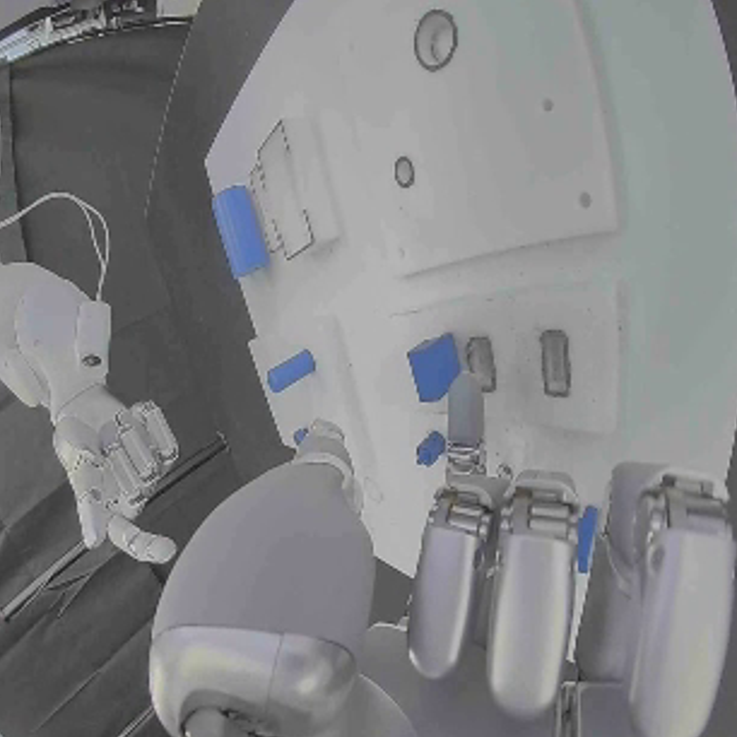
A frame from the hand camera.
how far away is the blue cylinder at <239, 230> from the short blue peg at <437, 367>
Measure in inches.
7.2
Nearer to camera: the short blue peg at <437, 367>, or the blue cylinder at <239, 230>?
short blue peg
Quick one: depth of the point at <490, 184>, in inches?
4.5
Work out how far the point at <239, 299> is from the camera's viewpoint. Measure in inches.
13.8
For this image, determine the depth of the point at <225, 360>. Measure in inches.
18.3
